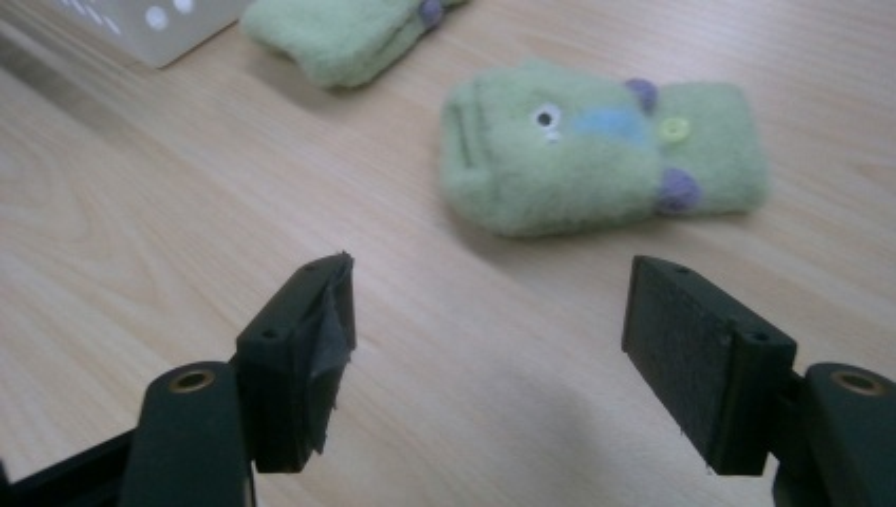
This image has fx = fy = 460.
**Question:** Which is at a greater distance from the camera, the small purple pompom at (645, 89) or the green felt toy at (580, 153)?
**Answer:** Looks like the small purple pompom.

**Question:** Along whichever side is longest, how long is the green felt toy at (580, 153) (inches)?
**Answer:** Best guess, 4.4 inches.

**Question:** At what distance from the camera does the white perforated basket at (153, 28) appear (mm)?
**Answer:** About 208 millimetres from the camera.

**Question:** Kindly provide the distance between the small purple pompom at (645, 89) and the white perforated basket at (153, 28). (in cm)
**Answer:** The distance is about 21.6 centimetres.

